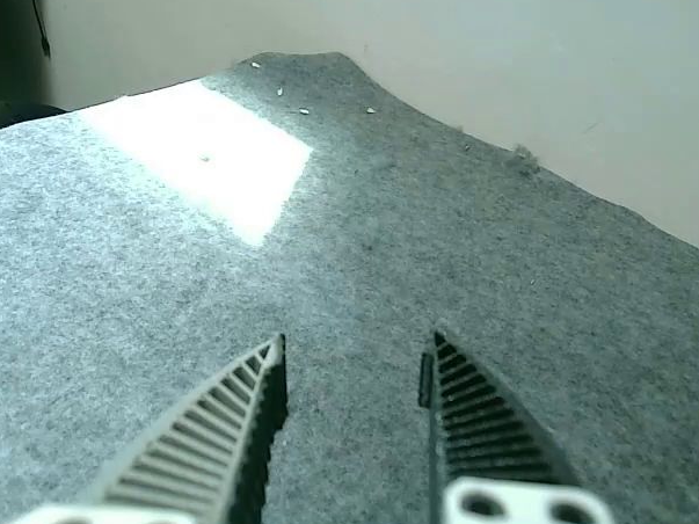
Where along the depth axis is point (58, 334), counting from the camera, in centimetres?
Somewhere near 23.4 cm.
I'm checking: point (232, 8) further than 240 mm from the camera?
yes
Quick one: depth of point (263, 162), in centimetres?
The camera is 34.9 cm from point (263, 162).
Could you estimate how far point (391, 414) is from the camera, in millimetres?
About 232 mm from the camera.
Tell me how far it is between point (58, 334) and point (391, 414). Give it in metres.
Approximately 0.153 m.
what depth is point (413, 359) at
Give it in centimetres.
Approximately 25.4 cm.
